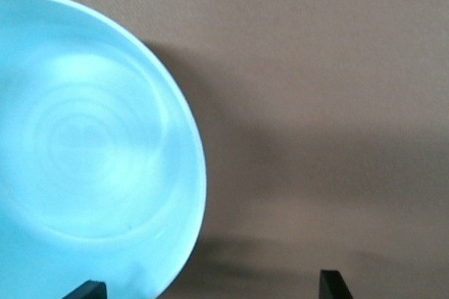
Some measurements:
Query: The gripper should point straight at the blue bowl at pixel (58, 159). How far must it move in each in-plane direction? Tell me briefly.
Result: I'd say 2.7 inches left and 1.9 inches up.
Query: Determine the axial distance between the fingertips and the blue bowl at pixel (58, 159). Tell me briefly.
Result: Approximately 0.6 inches.
